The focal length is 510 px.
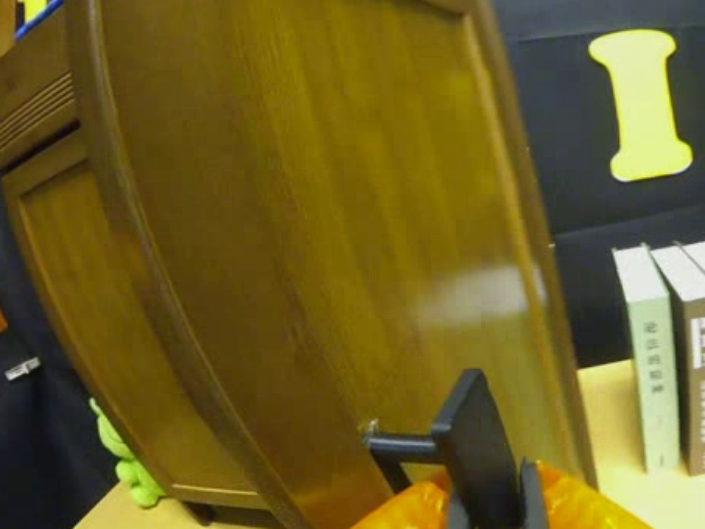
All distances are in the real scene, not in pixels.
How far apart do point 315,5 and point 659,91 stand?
2.749 feet

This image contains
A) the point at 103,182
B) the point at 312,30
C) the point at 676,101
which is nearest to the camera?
the point at 103,182

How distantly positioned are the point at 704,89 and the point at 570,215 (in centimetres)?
39.1

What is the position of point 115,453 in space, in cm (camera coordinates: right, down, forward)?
(-41.5, 34.7, 71.2)

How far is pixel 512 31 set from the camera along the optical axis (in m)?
0.748

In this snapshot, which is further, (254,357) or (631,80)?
(631,80)

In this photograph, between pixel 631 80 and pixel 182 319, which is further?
pixel 631 80

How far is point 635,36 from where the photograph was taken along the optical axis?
2.293ft

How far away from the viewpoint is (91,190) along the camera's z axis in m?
0.448

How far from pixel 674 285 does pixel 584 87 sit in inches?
20.66

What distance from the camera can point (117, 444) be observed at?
2.304ft

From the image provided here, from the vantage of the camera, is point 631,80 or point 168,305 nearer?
point 168,305

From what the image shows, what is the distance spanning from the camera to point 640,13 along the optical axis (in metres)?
0.682

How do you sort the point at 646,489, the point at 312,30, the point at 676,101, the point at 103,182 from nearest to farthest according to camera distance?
the point at 103,182 < the point at 312,30 < the point at 646,489 < the point at 676,101

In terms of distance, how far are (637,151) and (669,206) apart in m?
0.140

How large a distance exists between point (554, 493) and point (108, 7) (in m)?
0.172

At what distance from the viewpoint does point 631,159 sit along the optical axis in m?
0.778

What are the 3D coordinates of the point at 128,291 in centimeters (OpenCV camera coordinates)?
(-23.3, 3.3, 47.5)

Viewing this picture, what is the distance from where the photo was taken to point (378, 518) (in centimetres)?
11.0

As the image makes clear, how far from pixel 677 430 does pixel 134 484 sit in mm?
853

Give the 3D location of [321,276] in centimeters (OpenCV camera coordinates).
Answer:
(-1.0, 0.4, 15.1)

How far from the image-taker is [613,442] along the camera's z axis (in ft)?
1.871

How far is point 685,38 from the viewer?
674 mm
